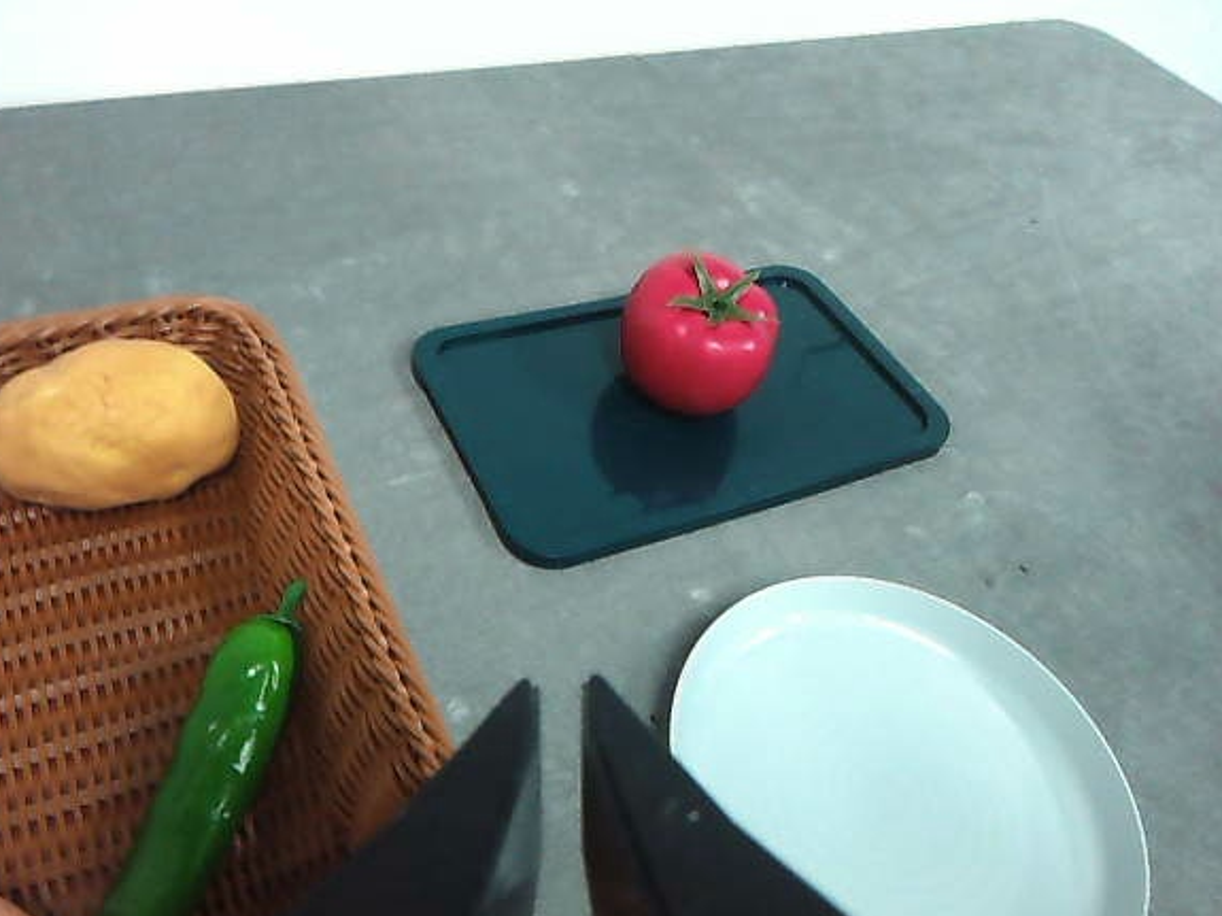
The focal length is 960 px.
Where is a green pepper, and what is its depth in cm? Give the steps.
Position in the image: (213, 781)
Endpoints: (169, 771), (248, 807)
Apparent size = √((248 − 169)² + (807 − 771)²) = 87 px
True size ≈ 2.8 cm
Distance = focal length × true size ÷ apparent size = 960 × 2.8 ÷ 87 = 30.9 cm
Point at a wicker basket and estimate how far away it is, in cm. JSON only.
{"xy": [43, 638], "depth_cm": 36.9}
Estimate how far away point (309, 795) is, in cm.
34.5
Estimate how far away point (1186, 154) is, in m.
0.854
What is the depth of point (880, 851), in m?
0.369
